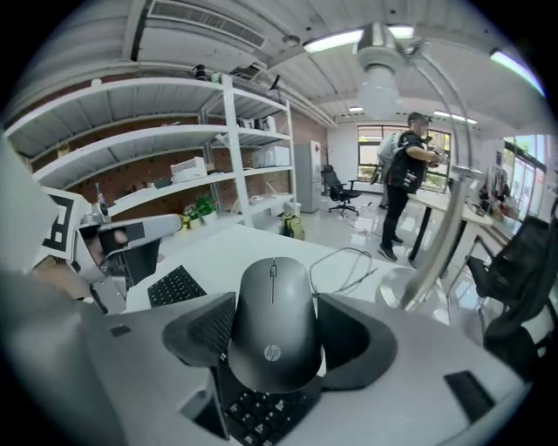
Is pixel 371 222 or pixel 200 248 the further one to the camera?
pixel 371 222

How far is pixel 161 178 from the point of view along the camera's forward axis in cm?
112.4

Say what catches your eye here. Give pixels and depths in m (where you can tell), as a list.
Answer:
- dark grey mouse [272,321]: 0.076 m
- person [406,179]

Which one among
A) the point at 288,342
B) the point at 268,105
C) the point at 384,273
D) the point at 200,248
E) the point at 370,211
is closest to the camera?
the point at 288,342

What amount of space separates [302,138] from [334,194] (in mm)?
1997

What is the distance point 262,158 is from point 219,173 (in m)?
0.86

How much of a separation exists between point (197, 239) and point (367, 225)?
8.792ft

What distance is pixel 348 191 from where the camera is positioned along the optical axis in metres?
2.69

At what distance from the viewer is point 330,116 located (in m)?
3.90

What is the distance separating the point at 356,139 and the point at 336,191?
3.46 metres

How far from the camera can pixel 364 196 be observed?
155.92 inches

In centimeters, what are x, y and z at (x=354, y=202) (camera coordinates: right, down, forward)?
(225.8, -72.8, 345.3)

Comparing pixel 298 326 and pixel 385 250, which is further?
pixel 385 250

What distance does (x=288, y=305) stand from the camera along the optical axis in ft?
0.28

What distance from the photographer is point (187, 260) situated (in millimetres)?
423

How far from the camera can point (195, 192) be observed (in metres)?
1.48

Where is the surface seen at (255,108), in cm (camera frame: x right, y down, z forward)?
(-27.4, -157.8, 138.9)

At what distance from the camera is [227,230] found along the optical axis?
2.055ft
